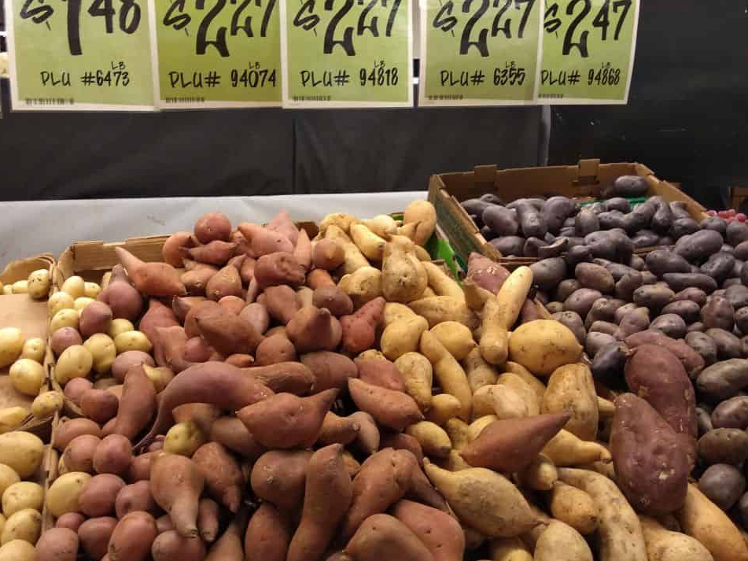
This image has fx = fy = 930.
### narrower than 0.2 m, the yukon gold potato located at (543, 346)? Yes or no?
yes

### Given the cardboard produce box located at (525, 187) and the orange sweet potato located at (207, 389), return the one closer to the camera. Reply in plain English.
the orange sweet potato

### How long is the orange sweet potato located at (207, 389) from one end to the other, in m? Reply in plain English.
It's 0.156 m long.

### Report the point-to-point distance between the yukon gold potato located at (543, 346) and the cardboard produce box located at (525, 187). (in m) Reply in plain English.
approx 0.611 m

